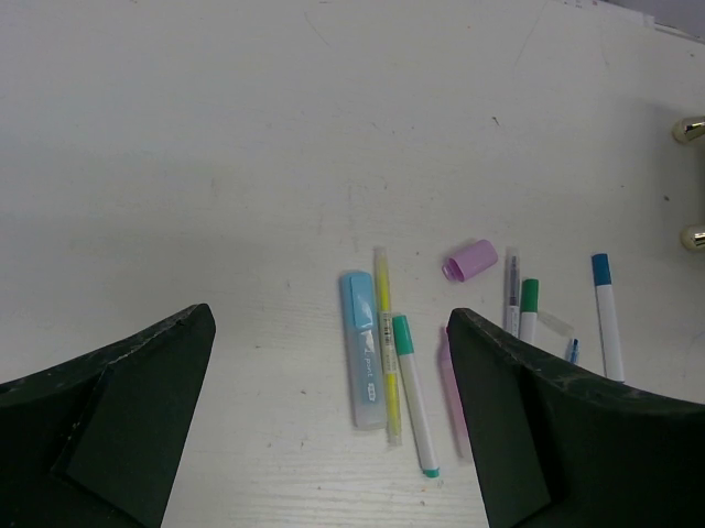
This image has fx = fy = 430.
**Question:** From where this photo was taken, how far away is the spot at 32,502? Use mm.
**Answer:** Roughly 69 mm.

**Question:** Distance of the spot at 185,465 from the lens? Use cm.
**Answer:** Roughly 28.9 cm from the viewpoint.

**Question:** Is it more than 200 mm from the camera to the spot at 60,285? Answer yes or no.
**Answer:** Yes.

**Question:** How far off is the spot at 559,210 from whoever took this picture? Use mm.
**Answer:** 412 mm.

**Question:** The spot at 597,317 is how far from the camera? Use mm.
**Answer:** 394 mm from the camera.

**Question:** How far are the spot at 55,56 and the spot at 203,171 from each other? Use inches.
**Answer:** Roughly 5.6 in in a straight line.

